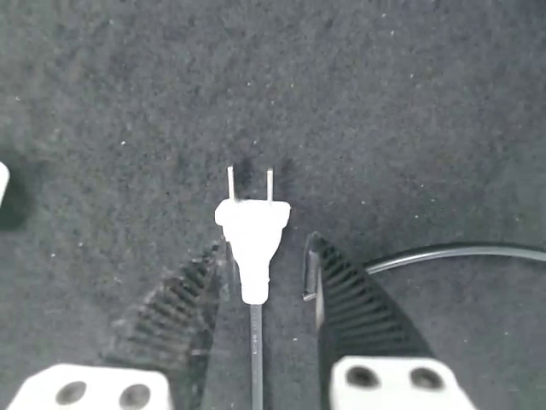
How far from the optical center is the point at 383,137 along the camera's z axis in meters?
0.130

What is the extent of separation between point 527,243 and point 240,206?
0.107 metres

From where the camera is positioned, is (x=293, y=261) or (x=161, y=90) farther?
(x=293, y=261)

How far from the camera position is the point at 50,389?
0.072 metres

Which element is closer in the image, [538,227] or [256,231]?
[256,231]

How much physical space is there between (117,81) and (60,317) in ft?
0.300

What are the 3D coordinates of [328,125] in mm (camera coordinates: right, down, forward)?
(20, -24, 128)

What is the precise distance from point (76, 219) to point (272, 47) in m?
0.088

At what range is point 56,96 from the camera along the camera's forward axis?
12.2cm

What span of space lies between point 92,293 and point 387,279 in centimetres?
11.1

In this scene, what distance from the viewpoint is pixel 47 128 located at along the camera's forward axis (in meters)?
0.125

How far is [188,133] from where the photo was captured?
127 mm

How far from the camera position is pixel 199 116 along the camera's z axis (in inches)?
4.94

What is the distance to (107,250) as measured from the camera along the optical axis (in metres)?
0.139

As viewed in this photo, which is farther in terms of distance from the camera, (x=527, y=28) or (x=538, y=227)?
(x=538, y=227)

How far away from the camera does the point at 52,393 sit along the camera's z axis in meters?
0.071

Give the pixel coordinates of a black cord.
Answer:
(451, 251)

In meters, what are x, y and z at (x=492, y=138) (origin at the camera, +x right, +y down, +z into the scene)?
(0.075, -0.020, 0.131)
